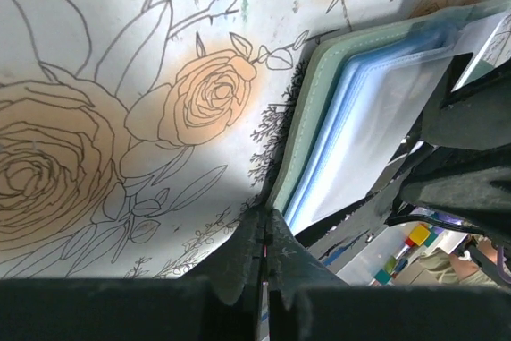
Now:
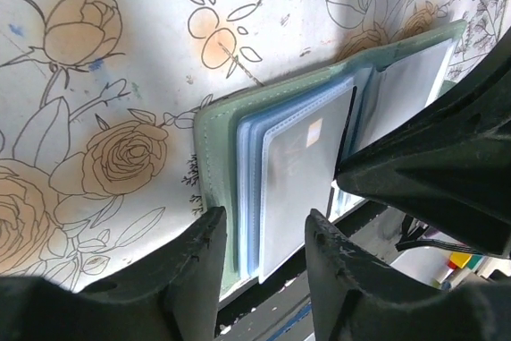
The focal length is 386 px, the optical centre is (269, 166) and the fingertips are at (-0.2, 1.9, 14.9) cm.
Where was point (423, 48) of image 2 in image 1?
[487, 16]
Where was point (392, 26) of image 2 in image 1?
out of view
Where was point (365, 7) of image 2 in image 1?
out of view
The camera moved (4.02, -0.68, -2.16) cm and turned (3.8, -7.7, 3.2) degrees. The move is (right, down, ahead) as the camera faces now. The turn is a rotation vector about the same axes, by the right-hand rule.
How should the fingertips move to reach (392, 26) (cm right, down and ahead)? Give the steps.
Same point in image 1: out of view, so can't triangulate
Depth by eye ≈ 16.9 cm
Right of the camera = (x - centre x) * depth / focal length = (392 - 269) * 16.9 / 386 = 5.4 cm
Down from the camera = (y - centre y) * depth / focal length = (26 - 166) * 16.9 / 386 = -6.1 cm
Offset = (right, down, depth) - fingertips = (5.4, -6.1, 16.9) - (-0.2, 1.9, 14.9) = (5.6, -8.0, 2.0) cm
Between the fingers? no
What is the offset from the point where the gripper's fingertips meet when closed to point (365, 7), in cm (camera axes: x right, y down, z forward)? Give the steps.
Same point in image 1: out of view, so can't triangulate
Depth by eye ≈ 14.9 cm
Right of the camera = (x - centre x) * depth / focal length = (365 - 269) * 14.9 / 386 = 3.7 cm
Down from the camera = (y - centre y) * depth / focal length = (7 - 166) * 14.9 / 386 = -6.1 cm
Offset = (right, down, depth) - fingertips = (3.7, -6.1, 14.9) - (-0.2, 1.9, 14.9) = (3.9, -8.0, 0.0) cm
Between the fingers? no
